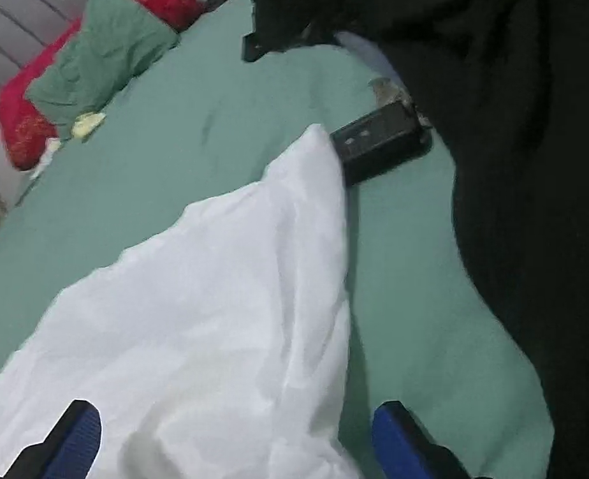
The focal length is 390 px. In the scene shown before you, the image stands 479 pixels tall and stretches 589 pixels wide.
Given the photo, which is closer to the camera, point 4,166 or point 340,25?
point 340,25

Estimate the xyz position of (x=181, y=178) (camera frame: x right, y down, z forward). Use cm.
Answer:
(-10.3, -5.8, 35.2)

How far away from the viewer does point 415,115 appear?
198 mm

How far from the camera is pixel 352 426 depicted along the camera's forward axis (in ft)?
0.423

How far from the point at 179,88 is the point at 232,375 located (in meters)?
0.554

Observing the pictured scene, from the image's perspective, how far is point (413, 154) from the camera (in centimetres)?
19.7

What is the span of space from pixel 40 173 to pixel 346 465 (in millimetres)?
1521

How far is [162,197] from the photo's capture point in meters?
0.353

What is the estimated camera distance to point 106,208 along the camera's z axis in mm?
440

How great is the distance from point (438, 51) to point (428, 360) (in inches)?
5.98

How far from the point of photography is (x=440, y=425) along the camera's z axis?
4.26 inches

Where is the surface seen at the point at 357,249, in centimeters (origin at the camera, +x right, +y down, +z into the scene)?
(2.9, 0.4, 18.0)

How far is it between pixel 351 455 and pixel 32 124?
169.1 centimetres

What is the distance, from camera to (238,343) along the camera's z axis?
0.578 ft

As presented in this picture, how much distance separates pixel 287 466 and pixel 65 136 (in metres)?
1.451

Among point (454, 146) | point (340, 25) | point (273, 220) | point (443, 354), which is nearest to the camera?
point (443, 354)

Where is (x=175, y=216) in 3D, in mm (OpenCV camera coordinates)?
(-97, -20, 313)

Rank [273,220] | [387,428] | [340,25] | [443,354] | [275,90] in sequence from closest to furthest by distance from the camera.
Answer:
[387,428] → [443,354] → [273,220] → [340,25] → [275,90]

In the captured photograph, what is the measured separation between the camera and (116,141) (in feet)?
2.089

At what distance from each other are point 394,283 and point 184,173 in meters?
0.257

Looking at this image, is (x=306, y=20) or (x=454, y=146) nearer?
(x=454, y=146)

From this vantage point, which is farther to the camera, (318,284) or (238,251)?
(238,251)

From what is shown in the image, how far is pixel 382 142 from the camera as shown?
0.651 ft
